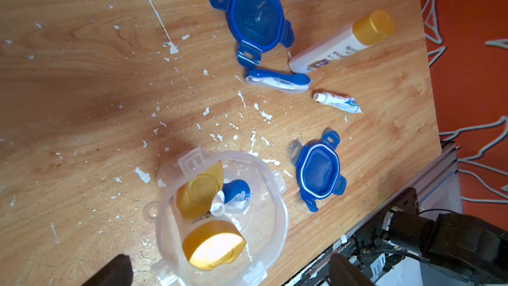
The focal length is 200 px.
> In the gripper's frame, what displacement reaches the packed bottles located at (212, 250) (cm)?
You'd move 1.1 cm left, 2.1 cm down and 2.4 cm forward.
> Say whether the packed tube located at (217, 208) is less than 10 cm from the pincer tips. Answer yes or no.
yes
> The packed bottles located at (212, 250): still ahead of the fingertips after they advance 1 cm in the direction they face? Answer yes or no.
yes
